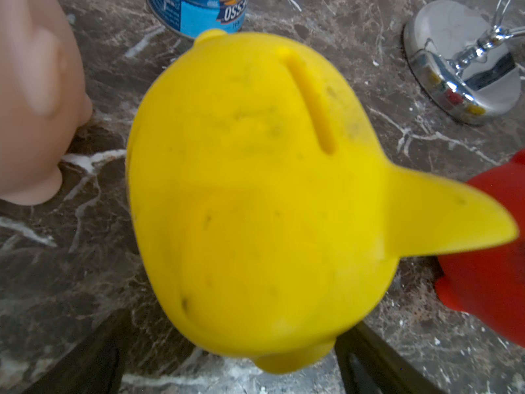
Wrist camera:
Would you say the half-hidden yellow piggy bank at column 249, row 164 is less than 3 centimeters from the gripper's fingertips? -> no
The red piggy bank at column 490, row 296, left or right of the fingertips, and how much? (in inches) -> Laterally, the red piggy bank at column 490, row 296 lies away from the gripper tips by 6 inches right.
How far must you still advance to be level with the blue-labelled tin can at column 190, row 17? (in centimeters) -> Depth-wise, along the approach, the blue-labelled tin can at column 190, row 17 lies in front of the fingers by 14 centimeters.
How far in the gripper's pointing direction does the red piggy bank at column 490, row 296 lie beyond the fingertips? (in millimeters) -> The forward offset of the red piggy bank at column 490, row 296 from the gripper's fingertips along the gripper's pointing direction is 30 millimeters.
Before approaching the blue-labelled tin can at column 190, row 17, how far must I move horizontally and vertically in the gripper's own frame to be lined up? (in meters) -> Aligning the claw with the blue-labelled tin can at column 190, row 17 in gripper coordinates takes 0.03 meters left and 0.12 meters up.
